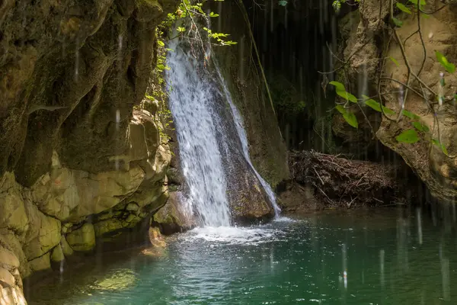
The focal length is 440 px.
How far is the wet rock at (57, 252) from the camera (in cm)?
555.5
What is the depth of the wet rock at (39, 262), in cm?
518.0
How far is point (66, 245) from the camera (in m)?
5.910
